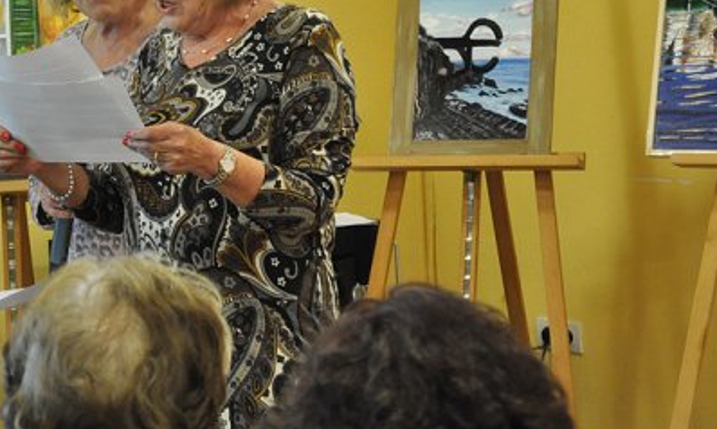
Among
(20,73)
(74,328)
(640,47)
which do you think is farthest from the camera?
(640,47)

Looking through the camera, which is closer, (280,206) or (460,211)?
(280,206)

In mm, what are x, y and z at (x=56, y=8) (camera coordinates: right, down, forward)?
(-625, -427, 2992)

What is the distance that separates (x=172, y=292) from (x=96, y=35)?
1.69 m

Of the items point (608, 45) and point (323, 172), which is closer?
point (323, 172)

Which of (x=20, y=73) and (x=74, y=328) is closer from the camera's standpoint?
(x=74, y=328)

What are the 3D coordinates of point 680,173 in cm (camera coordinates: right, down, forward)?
(88, -11, 408)

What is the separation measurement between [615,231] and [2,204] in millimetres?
1758

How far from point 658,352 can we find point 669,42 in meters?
1.09

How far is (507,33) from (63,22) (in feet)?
3.58

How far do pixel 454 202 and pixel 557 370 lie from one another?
1.28m

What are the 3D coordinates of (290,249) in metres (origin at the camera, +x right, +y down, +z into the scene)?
(-0.10, 0.05, 2.14)

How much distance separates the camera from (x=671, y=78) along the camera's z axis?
11.3 ft

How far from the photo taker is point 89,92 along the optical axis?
1.98 meters

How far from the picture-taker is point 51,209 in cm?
235

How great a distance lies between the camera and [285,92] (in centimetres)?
214

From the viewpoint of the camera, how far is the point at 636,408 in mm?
4285

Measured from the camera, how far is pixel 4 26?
11.1 feet

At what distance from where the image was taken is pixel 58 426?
1.29 m

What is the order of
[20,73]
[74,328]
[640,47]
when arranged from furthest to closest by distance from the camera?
1. [640,47]
2. [20,73]
3. [74,328]

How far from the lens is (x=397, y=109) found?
149 inches

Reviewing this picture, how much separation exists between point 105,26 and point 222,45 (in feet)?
2.58

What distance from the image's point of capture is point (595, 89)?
425cm
